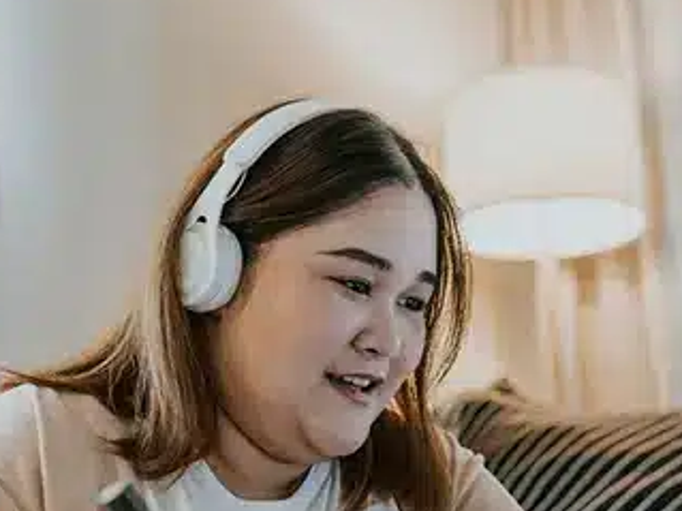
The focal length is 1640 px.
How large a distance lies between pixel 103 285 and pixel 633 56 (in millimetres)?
1132

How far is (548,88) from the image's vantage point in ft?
9.15

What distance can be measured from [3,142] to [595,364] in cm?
121

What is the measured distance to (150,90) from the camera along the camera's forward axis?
2.78m

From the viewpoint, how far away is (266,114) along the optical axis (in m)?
1.22

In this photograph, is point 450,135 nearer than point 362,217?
No

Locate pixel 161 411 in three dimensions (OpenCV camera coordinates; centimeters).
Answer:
(-12, 11, 113)

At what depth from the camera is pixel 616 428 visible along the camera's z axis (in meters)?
2.19

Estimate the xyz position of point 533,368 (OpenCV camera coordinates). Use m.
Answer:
(0.38, 0.23, 3.25)

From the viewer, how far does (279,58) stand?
3021 millimetres

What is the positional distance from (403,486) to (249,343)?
0.17m

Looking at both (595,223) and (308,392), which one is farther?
(595,223)

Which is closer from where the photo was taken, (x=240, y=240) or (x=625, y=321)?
(x=240, y=240)

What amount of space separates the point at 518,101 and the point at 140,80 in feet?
2.10

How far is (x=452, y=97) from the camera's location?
3031 mm

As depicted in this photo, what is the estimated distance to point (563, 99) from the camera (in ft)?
9.13

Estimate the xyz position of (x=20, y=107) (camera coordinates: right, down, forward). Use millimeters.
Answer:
(-512, -235, 2628)

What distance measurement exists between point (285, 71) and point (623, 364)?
0.84 metres

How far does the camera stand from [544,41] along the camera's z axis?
330 cm

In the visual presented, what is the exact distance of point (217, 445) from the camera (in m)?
1.18

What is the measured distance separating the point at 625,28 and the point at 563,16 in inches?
6.9
